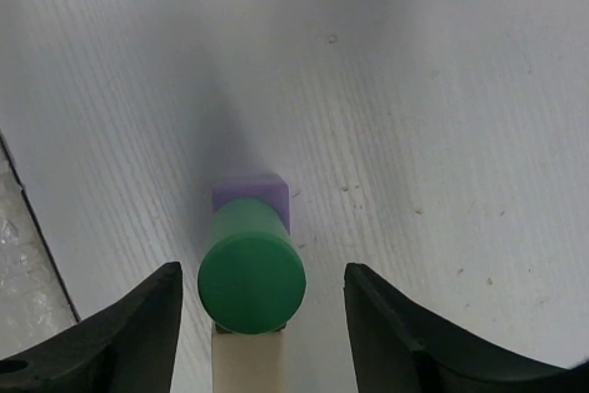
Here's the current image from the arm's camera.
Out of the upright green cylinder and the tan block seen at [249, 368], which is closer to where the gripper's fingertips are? The upright green cylinder
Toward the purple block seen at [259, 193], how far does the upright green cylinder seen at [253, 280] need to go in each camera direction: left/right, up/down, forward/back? Right 0.0 inches / up 0.9 inches / forward 2.4 inches
